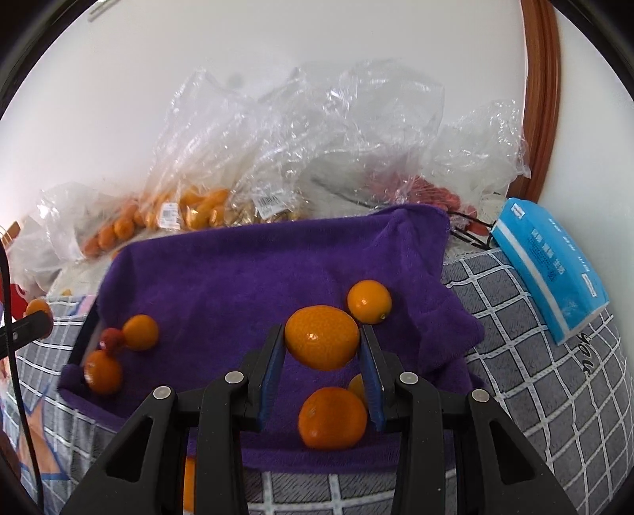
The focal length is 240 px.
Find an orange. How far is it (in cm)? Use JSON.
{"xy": [320, 335], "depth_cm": 10.1}
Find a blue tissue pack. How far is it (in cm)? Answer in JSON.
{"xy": [520, 224], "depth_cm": 18.8}
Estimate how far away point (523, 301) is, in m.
0.171
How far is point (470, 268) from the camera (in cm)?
21.5
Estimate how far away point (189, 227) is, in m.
0.287
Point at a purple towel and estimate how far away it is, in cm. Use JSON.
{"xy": [214, 290], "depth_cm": 21.9}
